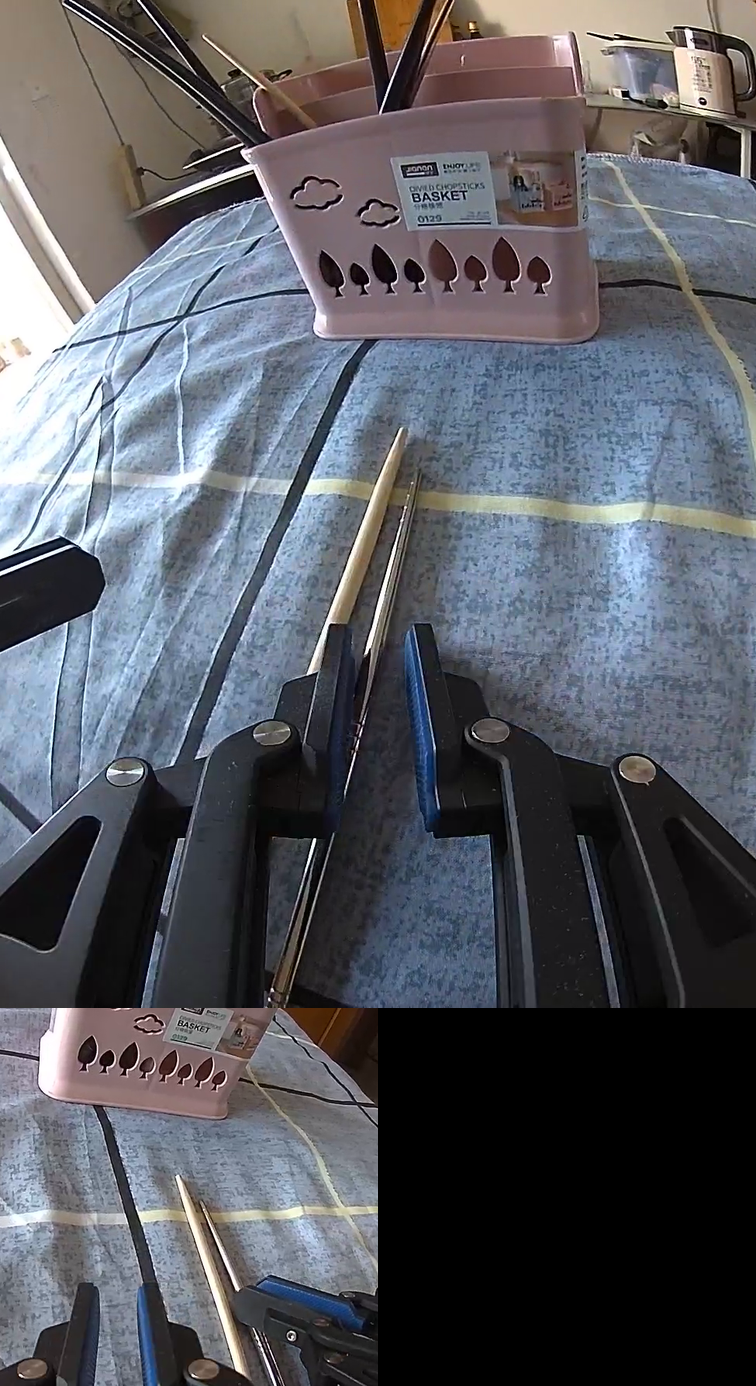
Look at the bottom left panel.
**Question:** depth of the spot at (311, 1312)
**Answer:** Approximately 161 mm

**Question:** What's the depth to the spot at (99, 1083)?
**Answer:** Approximately 251 mm

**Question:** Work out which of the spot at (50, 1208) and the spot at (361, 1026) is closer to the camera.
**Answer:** The spot at (50, 1208)

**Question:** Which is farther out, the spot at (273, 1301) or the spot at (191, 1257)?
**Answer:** The spot at (191, 1257)

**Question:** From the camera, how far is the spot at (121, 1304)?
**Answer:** Approximately 168 mm

